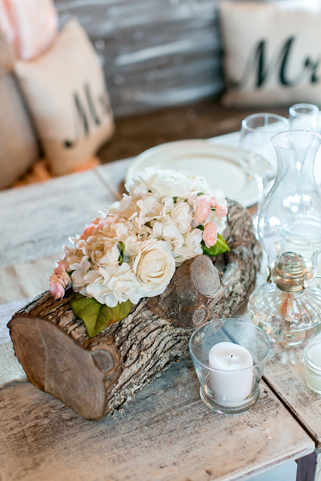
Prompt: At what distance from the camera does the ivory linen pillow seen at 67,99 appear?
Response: approximately 1559 mm

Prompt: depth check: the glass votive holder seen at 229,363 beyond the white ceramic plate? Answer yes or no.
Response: no

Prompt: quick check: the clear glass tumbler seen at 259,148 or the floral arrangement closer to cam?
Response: the floral arrangement

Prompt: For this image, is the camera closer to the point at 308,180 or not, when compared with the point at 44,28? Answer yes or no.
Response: yes

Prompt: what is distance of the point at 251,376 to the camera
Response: approximately 771 mm

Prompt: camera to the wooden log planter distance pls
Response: approximately 783 mm

